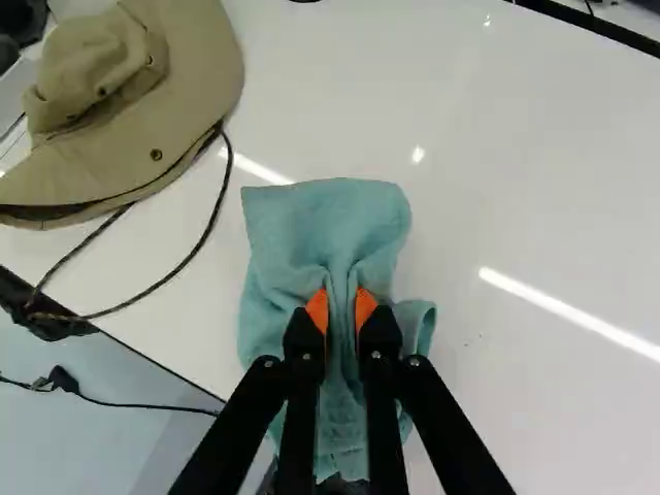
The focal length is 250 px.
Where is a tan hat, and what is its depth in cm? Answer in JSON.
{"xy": [129, 97], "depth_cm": 24.8}
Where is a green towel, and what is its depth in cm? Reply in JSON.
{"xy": [333, 234], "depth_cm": 15.5}
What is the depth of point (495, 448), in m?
0.18
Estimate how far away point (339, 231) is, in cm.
15.5
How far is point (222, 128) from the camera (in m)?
0.27
